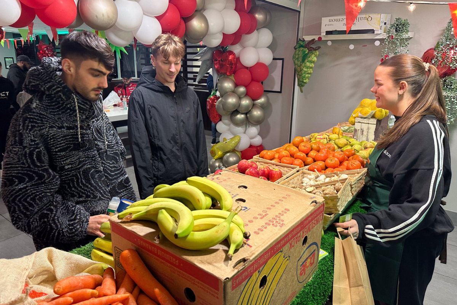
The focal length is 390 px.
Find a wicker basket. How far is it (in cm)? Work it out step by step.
Location: (272, 165)
Edge pixels: (208, 175), (298, 169)
Span in the image = sqrt((298 - 208)**2 + (175 - 169)**2) = 90 px
Real span ~ 45.0 cm
Depth = focal length * real span / span in the image = 390 * 45.0 / 90 = 195.0 cm
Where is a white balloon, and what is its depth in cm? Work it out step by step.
Location: (148, 30)
Edge pixels: (139, 41), (156, 19)
Span in the image = sqrt((156 - 139)**2 + (41 - 19)**2) = 28 px
Real span ~ 17.0 cm
Depth = focal length * real span / span in the image = 390 * 17.0 / 28 = 236.8 cm
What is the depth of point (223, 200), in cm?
117.3
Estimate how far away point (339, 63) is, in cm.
352.4
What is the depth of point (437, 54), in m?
2.823
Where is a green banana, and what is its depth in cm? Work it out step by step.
Location: (195, 236)
Edge pixels: (160, 230), (228, 233)
Span in the image = sqrt((228 - 160)**2 + (233 - 230)**2) = 68 px
Real span ~ 17.8 cm
Depth = focal length * real span / span in the image = 390 * 17.8 / 68 = 102.1 cm
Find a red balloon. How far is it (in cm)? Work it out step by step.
Location: (169, 18)
Edge pixels: (164, 31), (174, 5)
Span in the image = sqrt((174 - 164)**2 + (31 - 5)**2) = 28 px
Real span ~ 17.6 cm
Depth = focal length * real span / span in the image = 390 * 17.6 / 28 = 245.1 cm
